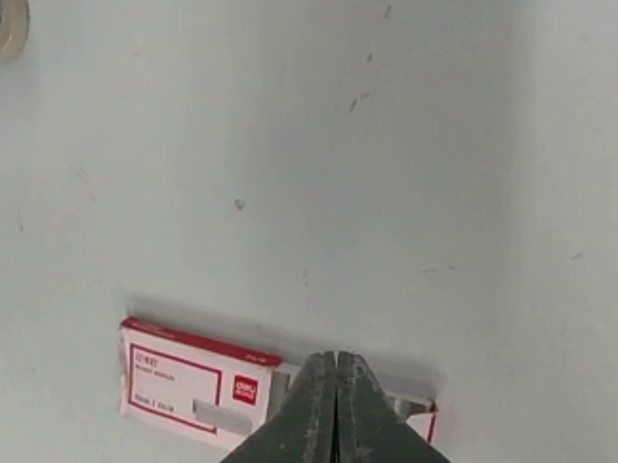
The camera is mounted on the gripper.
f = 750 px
Please tell me the depth of point x=531, y=8 as seen from the camera. Answer in inches. Reply in plain English.
It's 8.8 inches away.
depth from camera for point x=479, y=170
Answer in inches. Reply in plain English.
Close to 9.3 inches.
State how much farther from the camera point x=8, y=197 is than point x=304, y=319. Answer in inches. Reply in plain English.
by 1.9 inches
What depth does the camera see point x=144, y=180 at, in inches? Reply in plain English.
Approximately 11.4 inches.
Where along the depth axis is point x=75, y=44, counting from the camera, in inches? Reply in plain English.
I'd say 11.5 inches.
How far are point x=304, y=319 and point x=479, y=170 from each other, in inches? Reply in plain English.
The distance is about 3.3 inches.
